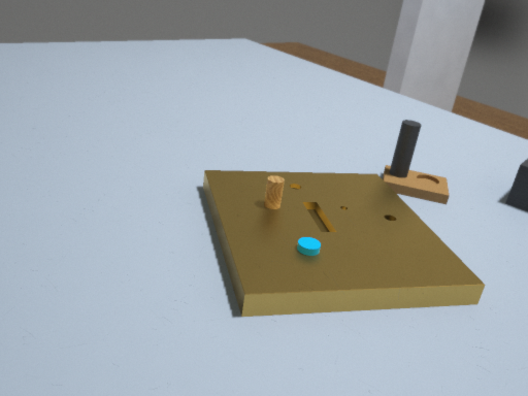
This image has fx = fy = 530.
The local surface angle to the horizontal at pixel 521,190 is 90°.
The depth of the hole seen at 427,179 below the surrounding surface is 0.5 centimetres.
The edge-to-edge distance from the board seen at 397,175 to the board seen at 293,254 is 0.9 centimetres.
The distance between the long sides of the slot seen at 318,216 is 1.4 centimetres.
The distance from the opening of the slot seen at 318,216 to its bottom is 0.8 centimetres.
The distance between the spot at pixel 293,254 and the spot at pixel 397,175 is 24.3 centimetres.
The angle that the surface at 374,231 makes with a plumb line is 90°.
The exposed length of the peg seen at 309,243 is 0.6 centimetres.
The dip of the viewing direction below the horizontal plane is 26°.
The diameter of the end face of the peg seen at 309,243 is 1.8 centimetres.
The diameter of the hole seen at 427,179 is 2.6 centimetres.
